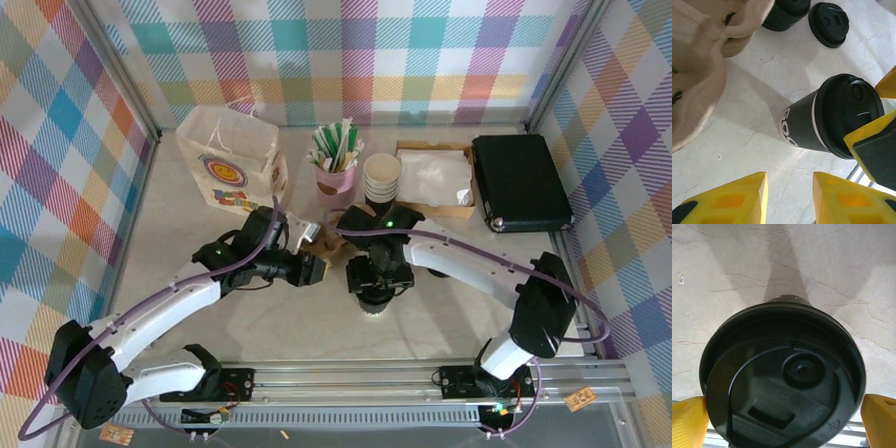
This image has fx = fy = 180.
Query: which direction should the robot hand go, and how much, to face the cardboard carrier seen at (680, 79) straight on
1. 0.103 m to the right, 0.025 m up 2. 0.103 m to the right, 0.025 m down 3. 0.103 m to the left, 0.025 m up 4. 0.103 m to the left, 0.025 m down
Result: 3
Query: Would the hand remain short of the cardboard carrier seen at (680, 79) following a 0.13 m forward move along its axis?
1. Yes 2. No
Result: 2
